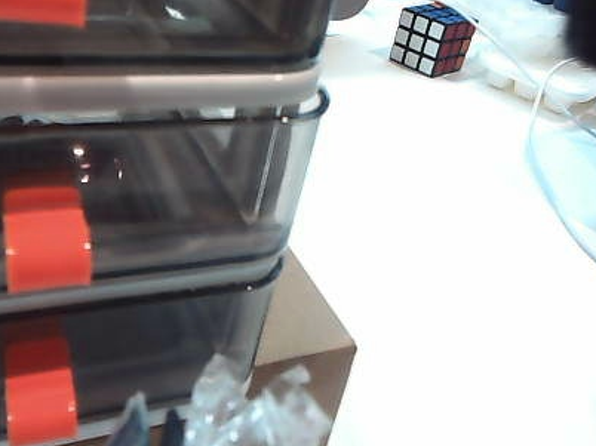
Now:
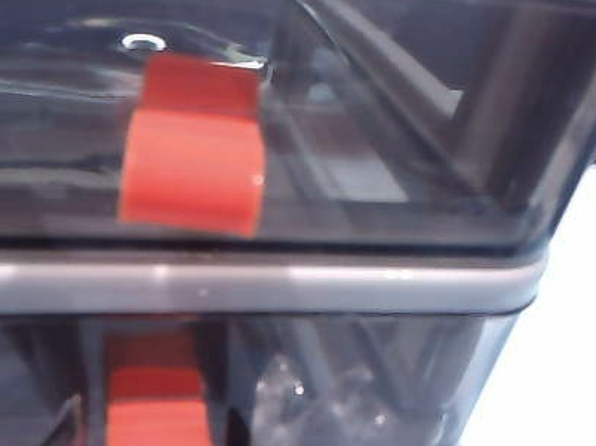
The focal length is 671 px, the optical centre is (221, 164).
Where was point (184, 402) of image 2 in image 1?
[60, 195]
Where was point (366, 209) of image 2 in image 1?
[182, 33]
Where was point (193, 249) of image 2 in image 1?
[52, 67]
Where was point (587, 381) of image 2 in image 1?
[432, 250]
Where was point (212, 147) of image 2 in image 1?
out of view
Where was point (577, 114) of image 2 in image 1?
out of view
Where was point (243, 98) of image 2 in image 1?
out of view
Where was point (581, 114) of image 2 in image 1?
out of view
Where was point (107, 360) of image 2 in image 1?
out of view
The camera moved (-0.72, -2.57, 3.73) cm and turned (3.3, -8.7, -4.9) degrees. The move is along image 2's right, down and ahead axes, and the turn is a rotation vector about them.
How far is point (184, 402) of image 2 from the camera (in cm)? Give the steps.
Same point in image 1: (60, 195)
Lens distortion: small
With the camera's turn undone = (60, 195) rotated by (-3.3, 8.7, 4.9) degrees = (161, 223)
Parallax in y = 223 − 402 = -179 px
Pixels from centre = 223 − 164 = 59 px
Depth = (focal length × move down − pixels from centre × move ahead) / parallax = (671 × (-2.57) − 59 × 3.73) / (-179) = (-1724.47 − 220.07) / (-179) = -1944.54 / (-179) = 10.9 cm
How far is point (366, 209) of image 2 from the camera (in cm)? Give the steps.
Same point in image 1: (182, 33)
Lens distortion: small
With the camera's turn undone = (182, 33) rotated by (-3.3, 8.7, 4.9) degrees = (294, 74)
Parallax in y = 74 − 209 = -135 px
Pixels from centre = 74 − 164 = -90 px
Depth = (focal length × move down − pixels from centre × move ahead) / parallax = (671 × (-2.57) − (-90) × 3.73) / (-135) = (-1724.47 − (-335.7)) / (-135) = -1388.77 / (-135) = 10.3 cm
